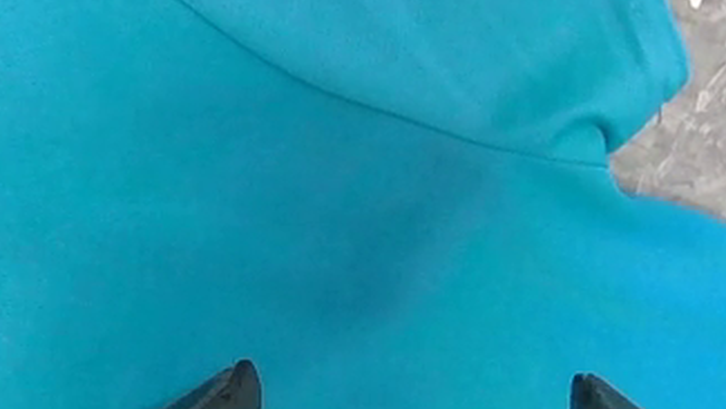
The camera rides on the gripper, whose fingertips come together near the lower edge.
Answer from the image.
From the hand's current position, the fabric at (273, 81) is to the left.
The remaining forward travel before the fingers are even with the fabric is 11.1 cm.
